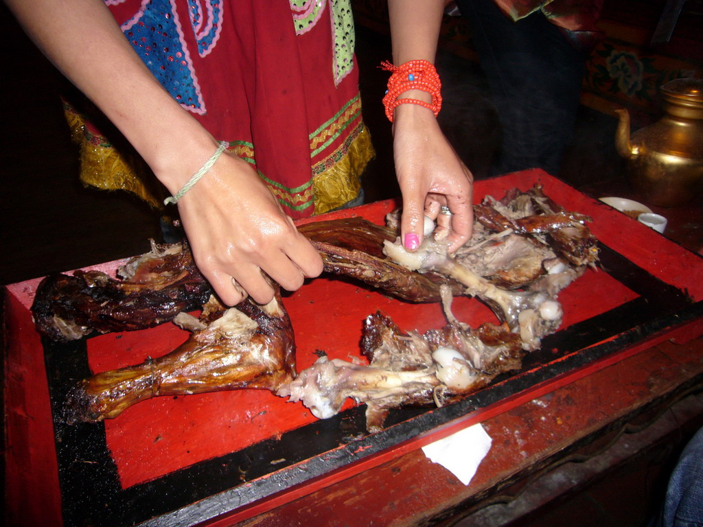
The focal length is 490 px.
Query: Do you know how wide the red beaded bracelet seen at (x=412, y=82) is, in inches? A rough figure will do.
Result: It's about 2 inches across.
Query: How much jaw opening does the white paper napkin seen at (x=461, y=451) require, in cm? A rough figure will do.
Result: That'd be about 6 centimeters.
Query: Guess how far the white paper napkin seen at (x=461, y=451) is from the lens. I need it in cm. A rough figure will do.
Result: It's 47 centimeters away.
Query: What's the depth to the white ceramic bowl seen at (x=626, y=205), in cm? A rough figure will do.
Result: 78 centimeters or so.
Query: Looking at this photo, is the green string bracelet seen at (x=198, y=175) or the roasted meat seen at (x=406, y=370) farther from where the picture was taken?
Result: The roasted meat, by depth.
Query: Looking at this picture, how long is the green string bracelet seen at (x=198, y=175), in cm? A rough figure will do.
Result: I'd put the green string bracelet seen at (x=198, y=175) at 6 centimeters.
